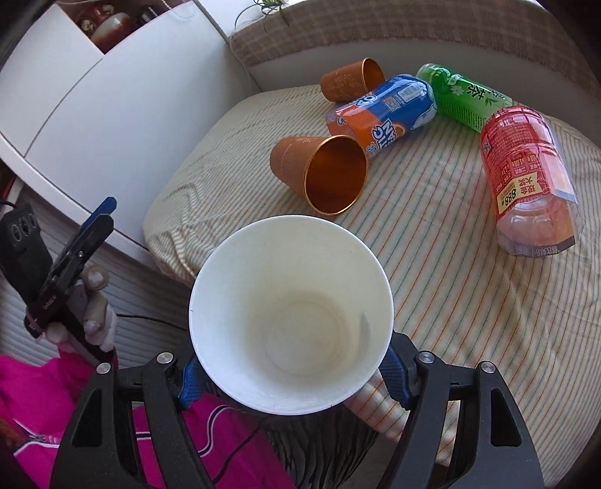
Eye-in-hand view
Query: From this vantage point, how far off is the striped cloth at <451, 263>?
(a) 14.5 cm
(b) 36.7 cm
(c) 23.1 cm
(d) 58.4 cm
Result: a
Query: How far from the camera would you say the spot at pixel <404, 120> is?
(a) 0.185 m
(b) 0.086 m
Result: a
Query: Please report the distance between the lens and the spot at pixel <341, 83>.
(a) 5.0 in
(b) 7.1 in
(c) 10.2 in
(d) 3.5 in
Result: c
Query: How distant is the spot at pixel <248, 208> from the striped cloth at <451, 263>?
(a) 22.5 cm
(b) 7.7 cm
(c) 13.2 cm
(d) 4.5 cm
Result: a
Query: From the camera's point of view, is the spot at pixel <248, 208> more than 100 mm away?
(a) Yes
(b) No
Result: a
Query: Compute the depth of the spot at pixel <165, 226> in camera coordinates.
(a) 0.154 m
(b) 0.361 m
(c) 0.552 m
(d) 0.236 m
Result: b
